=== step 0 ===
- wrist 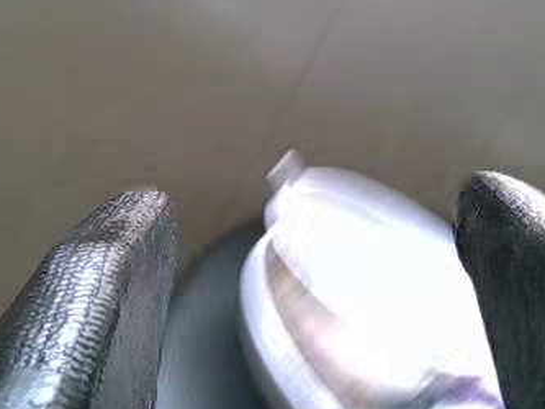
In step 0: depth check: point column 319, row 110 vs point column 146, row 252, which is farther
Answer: My answer is point column 319, row 110.
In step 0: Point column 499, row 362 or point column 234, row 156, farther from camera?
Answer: Point column 234, row 156.
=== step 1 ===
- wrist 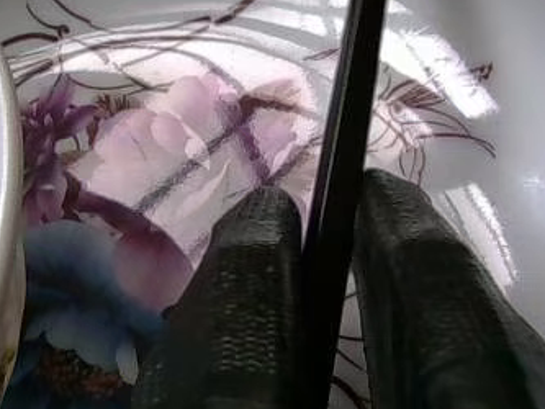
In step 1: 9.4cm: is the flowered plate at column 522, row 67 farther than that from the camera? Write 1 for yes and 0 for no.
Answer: 1
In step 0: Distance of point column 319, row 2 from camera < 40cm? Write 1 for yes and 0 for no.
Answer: 0
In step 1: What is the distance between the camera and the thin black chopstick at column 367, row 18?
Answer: 10.8cm or so.
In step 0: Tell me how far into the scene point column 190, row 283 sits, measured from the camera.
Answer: 30.9cm or so.
